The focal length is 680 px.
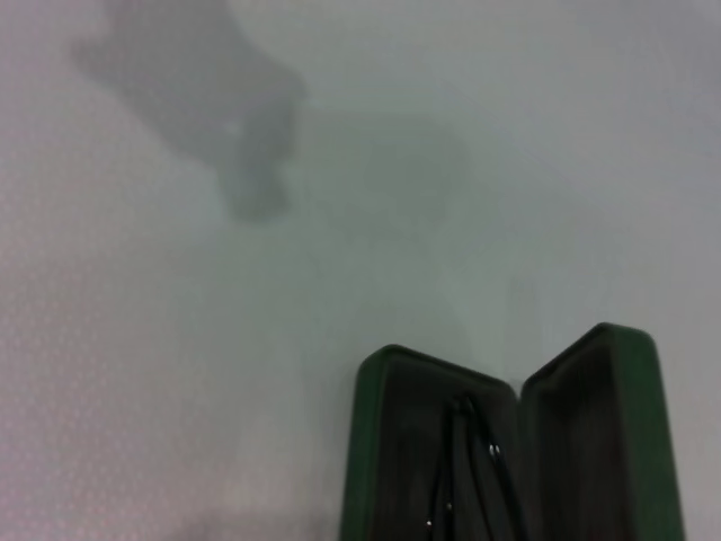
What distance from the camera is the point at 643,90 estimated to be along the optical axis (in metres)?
0.405

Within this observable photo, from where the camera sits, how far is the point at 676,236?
0.356 metres

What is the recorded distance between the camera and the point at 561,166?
0.332 metres

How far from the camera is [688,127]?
0.410 metres

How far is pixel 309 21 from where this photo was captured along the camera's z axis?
28.1 cm

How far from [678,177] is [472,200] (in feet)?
0.525

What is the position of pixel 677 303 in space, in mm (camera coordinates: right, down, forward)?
(149, 15, 332)

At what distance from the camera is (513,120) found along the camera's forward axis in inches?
12.82

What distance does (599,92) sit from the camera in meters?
0.380

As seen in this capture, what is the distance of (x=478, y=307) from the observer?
264 millimetres

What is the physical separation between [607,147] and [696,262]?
0.075m

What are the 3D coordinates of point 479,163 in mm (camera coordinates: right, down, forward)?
(49, -47, 299)

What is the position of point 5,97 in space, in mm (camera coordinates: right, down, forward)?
(-105, -51, 199)

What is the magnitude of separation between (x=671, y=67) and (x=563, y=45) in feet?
0.318

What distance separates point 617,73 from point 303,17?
0.690 ft

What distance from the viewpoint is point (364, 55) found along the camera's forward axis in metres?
0.290

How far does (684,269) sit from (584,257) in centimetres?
7.2
